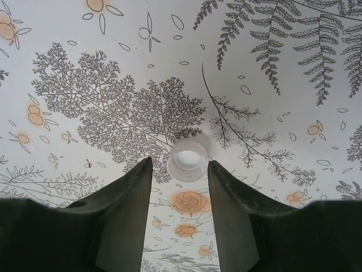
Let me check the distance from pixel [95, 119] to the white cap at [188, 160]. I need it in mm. 76 millimeters
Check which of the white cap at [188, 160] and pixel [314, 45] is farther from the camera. the white cap at [188, 160]
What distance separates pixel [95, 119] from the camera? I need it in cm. 16.4 centimeters
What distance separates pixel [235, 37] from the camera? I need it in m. 0.131 meters
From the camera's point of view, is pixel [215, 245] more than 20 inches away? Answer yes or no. no
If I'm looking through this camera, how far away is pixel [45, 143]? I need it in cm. 17.7 centimeters
